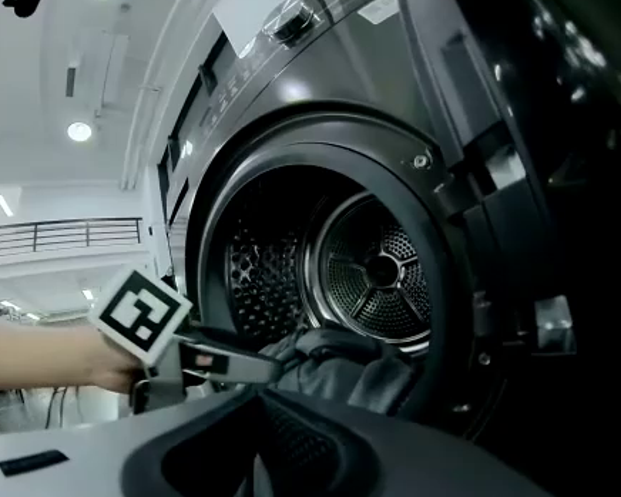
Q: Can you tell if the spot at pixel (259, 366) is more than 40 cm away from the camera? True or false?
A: false
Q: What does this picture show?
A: It shows a close view of an open front-loading laundry machine with grey fabric at its mouth and a marker-tagged device held beside it.
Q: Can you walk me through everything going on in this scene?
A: A front-loading machine with a dark body stands with its round door open, and a bundle of dark grey cloth sits at the opening. An arm reaches in from the left near a gripper-like device carrying a black-and-white square marker. Behind it is a bright white interior with ceiling lights and a railing on an upper level.
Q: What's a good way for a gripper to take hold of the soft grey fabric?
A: Pinch a loose fold and lift gently.
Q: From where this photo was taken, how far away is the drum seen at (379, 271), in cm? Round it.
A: 64 cm
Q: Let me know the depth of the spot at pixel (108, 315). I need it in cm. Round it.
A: 11 cm
